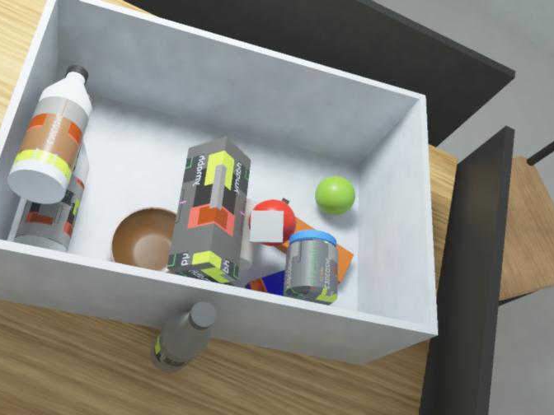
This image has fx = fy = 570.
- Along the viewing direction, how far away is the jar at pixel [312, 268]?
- Around 0.816 m.
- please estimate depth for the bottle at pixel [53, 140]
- Around 0.691 m.
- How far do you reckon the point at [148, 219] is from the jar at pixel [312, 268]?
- Around 0.285 m.
